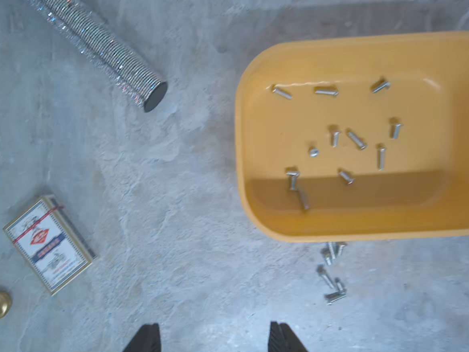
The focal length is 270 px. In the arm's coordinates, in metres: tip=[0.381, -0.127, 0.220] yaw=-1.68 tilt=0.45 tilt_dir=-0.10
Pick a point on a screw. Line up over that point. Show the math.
Screw: at (357, 140)
Going straight down, the gripper lands at: (220, 220)
Error right in the picture ≈ 0.145 m
Error up in the picture ≈ 0.083 m
Picture right, in the arm's axes = (cos(yaw), sin(yaw)) = (cos(-1.68), sin(-1.68)) = (-0.109, -0.994)
Picture up, in the arm's axes = (-sin(yaw), cos(yaw)) = (0.994, -0.109)
Move = error right × picture right + error up × picture up = 0.145 × (-0.109, -0.994) + 0.083 × (0.994, -0.109) = (0.067, -0.153) m
New position = tip + move = (0.381, -0.127) + (0.067, -0.153) = (0.448, -0.280) m
Length of the move = √(0.067² + (-0.153)²) = 0.167 m
Already lined up (within 0.02 m)? 0.167 ≥ 0.02, so no
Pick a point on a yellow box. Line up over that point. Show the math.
Yellow box: at (445, 188)
Going straight down, the gripper lands at: (220, 220)
Error right in the picture ≈ 0.240 m
Error up in the picture ≈ 0.035 m
Picture right, in the arm's axes = (cos(yaw), sin(yaw)) = (cos(-1.68), sin(-1.68)) = (-0.109, -0.994)
Picture up, in the arm's axes = (-sin(yaw), cos(yaw)) = (0.994, -0.109)
Move = error right × picture right + error up × picture up = 0.240 × (-0.109, -0.994) + 0.035 × (0.994, -0.109) = (0.009, -0.242) m
New position = tip + move = (0.381, -0.127) + (0.009, -0.242) = (0.390, -0.369) m
Length of the move = √(0.009² + (-0.242)²) = 0.242 m
Already lined up (within 0.02 m)? 0.242 ≥ 0.02, so no
